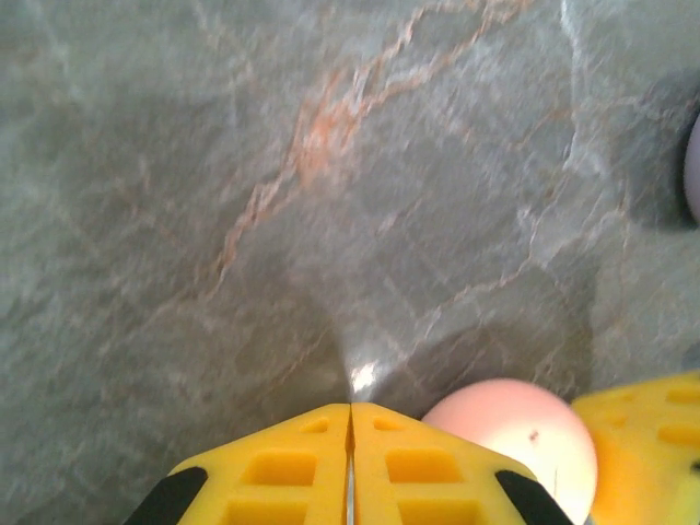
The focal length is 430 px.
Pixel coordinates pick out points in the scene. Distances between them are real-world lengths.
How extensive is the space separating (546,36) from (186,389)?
0.338 feet

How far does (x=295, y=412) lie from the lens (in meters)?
0.088

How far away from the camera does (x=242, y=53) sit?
7.0 centimetres

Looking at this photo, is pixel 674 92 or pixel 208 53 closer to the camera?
pixel 208 53

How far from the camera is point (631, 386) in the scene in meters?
0.116

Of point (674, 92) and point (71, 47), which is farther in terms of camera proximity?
point (674, 92)

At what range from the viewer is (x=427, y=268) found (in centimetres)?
9.3

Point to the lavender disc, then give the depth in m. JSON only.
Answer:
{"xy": [695, 164], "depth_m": 0.110}

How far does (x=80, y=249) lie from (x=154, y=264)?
1.1 centimetres

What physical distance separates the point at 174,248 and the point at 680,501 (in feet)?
0.340

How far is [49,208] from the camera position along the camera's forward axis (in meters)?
0.064

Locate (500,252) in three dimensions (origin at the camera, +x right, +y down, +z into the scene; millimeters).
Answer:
(36, -3, 100)

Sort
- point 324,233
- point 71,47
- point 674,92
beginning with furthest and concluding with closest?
point 674,92, point 324,233, point 71,47

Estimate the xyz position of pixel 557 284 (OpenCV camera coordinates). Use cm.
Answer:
(5.4, 0.5, 11.0)

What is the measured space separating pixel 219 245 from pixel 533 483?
2.41 inches

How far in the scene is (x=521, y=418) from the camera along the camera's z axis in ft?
0.291

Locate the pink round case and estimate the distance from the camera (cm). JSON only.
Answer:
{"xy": [514, 432], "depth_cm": 8.7}

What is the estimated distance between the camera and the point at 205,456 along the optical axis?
2.68 inches

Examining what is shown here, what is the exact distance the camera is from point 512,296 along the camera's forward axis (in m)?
0.105
